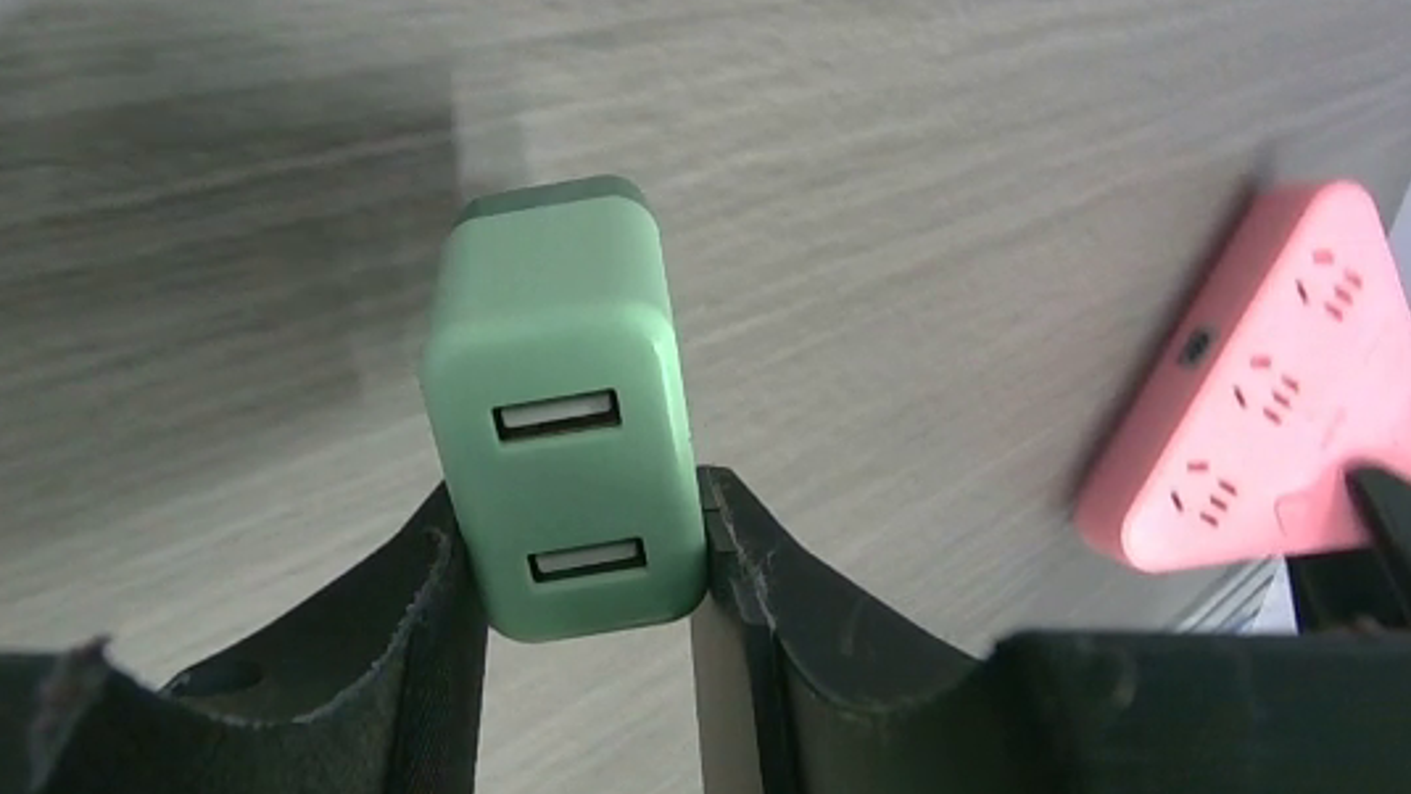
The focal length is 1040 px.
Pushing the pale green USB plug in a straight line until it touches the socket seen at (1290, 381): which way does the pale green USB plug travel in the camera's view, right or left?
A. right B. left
A.

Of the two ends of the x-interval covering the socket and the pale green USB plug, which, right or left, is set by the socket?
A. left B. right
B.

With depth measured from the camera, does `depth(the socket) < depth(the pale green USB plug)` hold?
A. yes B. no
B.

